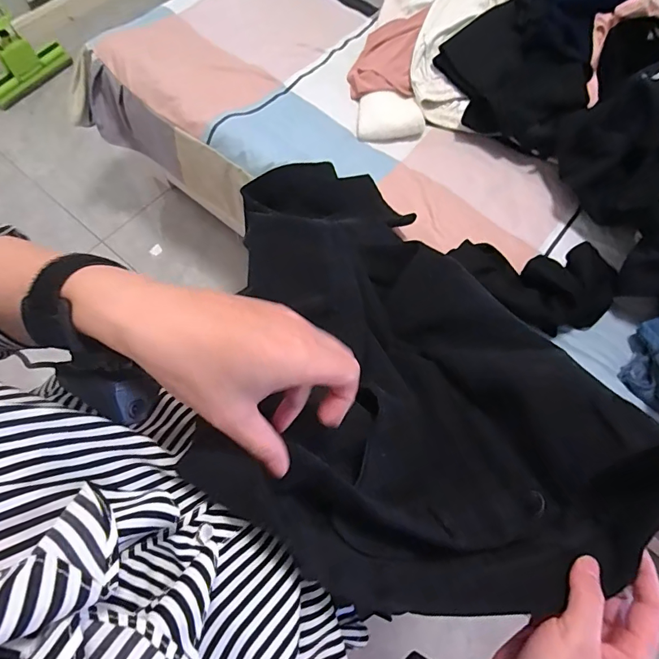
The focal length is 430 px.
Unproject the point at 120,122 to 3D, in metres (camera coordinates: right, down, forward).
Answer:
(-0.460, -0.456, 0.936)

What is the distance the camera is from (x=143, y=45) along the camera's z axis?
86.3 centimetres

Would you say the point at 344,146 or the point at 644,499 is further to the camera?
the point at 344,146

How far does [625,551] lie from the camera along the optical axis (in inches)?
11.58

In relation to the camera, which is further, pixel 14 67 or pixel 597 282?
pixel 14 67

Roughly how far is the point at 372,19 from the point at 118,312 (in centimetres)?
108.5

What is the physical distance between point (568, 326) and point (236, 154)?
26.14 inches

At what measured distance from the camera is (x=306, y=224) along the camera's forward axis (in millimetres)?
574

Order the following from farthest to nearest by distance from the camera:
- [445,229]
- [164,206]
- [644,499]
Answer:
[164,206], [445,229], [644,499]

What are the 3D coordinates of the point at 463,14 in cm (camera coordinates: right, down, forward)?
(26.8, -62.8, 84.9)

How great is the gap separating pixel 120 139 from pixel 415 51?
2.209 ft

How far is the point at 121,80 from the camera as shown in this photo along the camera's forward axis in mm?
852

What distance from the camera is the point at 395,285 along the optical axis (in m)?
0.578

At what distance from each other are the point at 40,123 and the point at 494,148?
1443mm

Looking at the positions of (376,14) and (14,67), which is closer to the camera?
(376,14)

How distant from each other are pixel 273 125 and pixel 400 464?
706mm

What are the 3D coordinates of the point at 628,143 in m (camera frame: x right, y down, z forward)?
(0.515, -0.321, 0.733)

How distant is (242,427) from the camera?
0.239 metres

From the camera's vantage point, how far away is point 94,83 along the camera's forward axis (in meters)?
0.896

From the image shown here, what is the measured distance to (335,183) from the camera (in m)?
0.750

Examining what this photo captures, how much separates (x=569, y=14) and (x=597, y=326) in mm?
636

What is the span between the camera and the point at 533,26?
86.6 cm

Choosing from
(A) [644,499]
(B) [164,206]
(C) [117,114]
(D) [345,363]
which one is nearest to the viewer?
(D) [345,363]
